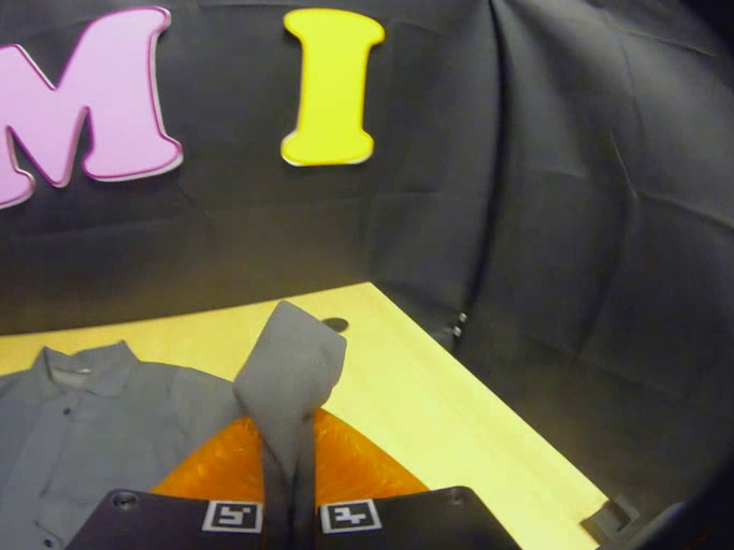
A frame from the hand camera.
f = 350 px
### What's the depth to the tabletop located at (x=455, y=414)?
approximately 16 inches

### Please report the distance between the lens and pixel (x=564, y=216).
approximately 22 inches

### How far does pixel (x=430, y=363) lie from the point of view of this shot?
approximately 19 inches

### Seen from the camera, which is farther off, pixel (x=333, y=486) or pixel (x=350, y=117)?
pixel (x=350, y=117)

### What depth would a depth sensor at the camera report for pixel (x=8, y=270)?
approximately 13 inches

### Depth estimate for pixel (x=198, y=478), please.
approximately 3 inches

